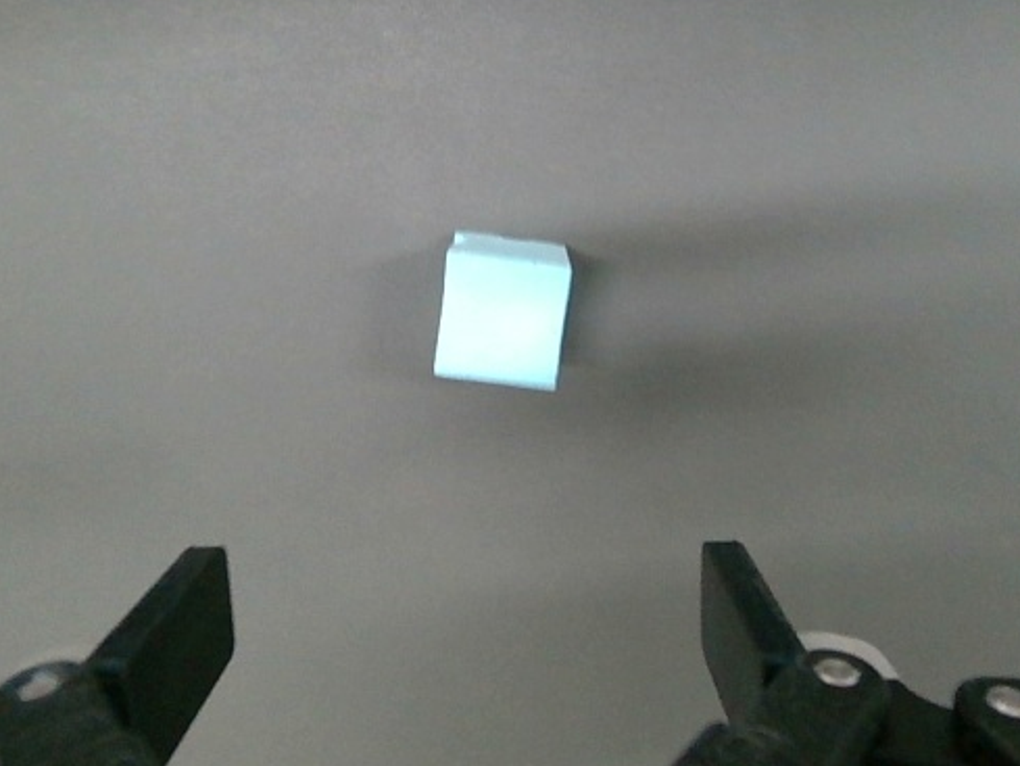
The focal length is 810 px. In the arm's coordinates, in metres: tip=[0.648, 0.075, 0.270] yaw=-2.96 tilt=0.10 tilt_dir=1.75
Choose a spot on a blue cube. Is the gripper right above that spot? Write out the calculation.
Blue cube: pixel (507, 314)
Where the gripper would land: (497, 344)
Error right in the picture ≈ 0.005 m
Error up in the picture ≈ 0.014 m
Picture right, in the arm's axes = (cos(yaw), sin(yaw)) = (cos(-2.96), sin(-2.96)) = (-0.984, -0.181)
Picture up, in the arm's axes = (-sin(yaw), cos(yaw)) = (0.181, -0.984)
Move = error right × picture right + error up × picture up = 0.005 × (-0.984, -0.181) + 0.014 × (0.181, -0.984) = (-0.002, -0.015) m
Goal = tip + move = (0.648, 0.075) + (-0.002, -0.015) = (0.646, 0.060) m
Length of the move = √((-0.002)² + (-0.015)²) = 0.015 m
Lined up (within 0.02 m)? 0.015 < 0.02, so yes
